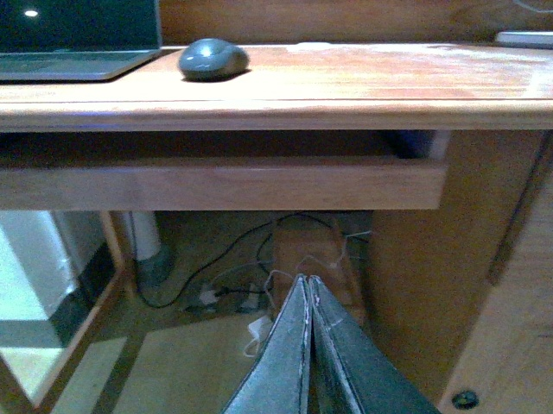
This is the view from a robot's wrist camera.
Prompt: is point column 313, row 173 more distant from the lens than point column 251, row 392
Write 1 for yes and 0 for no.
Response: 1

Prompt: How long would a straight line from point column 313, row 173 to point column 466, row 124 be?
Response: The vector from point column 313, row 173 to point column 466, row 124 has a length of 14 centimeters.

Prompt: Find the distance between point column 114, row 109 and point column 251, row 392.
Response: The actual distance between point column 114, row 109 and point column 251, row 392 is close to 30 centimeters.

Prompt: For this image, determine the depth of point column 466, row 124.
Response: From the lens, point column 466, row 124 is about 30 centimeters away.

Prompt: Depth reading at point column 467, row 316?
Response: Relative to the camera, point column 467, row 316 sits at a depth of 48 centimeters.

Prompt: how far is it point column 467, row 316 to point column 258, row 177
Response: A straight line from point column 467, row 316 to point column 258, row 177 would be 37 centimeters long.

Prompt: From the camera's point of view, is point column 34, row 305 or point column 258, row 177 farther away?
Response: Looking at point column 258, row 177 and point column 34, row 305, the one further back is point column 34, row 305.

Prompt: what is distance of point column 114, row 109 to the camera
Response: The camera is separated from point column 114, row 109 by 30 centimeters.

